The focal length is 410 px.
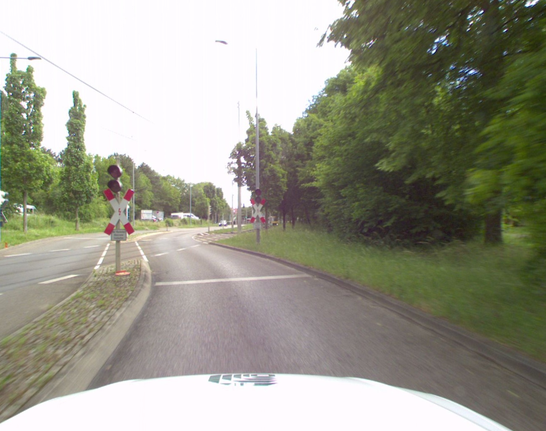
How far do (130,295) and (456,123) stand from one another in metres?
8.38

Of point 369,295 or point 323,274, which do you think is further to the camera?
point 323,274

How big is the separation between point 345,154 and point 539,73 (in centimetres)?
1190

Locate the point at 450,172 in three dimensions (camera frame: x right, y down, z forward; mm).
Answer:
(4174, -998, 10194)

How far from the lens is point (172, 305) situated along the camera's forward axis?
7.20 metres

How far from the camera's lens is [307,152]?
4087cm

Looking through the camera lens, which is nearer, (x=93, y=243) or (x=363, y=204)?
(x=363, y=204)

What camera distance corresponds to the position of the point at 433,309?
6025 mm

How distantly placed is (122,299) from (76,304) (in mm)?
816

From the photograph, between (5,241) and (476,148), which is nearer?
(476,148)

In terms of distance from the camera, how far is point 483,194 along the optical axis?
4933mm

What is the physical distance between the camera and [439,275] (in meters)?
8.22

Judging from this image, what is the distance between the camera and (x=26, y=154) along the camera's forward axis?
1062 inches

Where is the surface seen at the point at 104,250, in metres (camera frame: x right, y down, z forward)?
(-8.78, 1.80, 20.39)

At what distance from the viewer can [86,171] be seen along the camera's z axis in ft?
123

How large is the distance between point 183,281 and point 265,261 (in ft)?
16.3

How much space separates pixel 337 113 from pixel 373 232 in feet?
39.8

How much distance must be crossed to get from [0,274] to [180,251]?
9.15 metres

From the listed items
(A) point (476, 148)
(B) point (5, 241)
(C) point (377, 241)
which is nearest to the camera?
(A) point (476, 148)

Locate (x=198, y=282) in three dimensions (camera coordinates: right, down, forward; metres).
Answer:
(-1.88, 1.63, 9.91)

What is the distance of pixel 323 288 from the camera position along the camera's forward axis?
8.87 meters

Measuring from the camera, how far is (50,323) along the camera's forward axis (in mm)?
5274

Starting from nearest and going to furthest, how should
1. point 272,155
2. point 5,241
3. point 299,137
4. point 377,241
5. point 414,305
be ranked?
point 414,305 < point 377,241 < point 5,241 < point 272,155 < point 299,137
